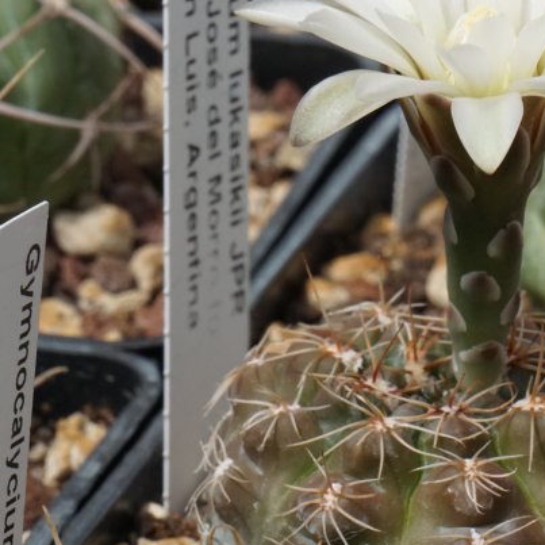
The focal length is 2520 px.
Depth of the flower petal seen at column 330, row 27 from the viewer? Roughly 27.3 centimetres
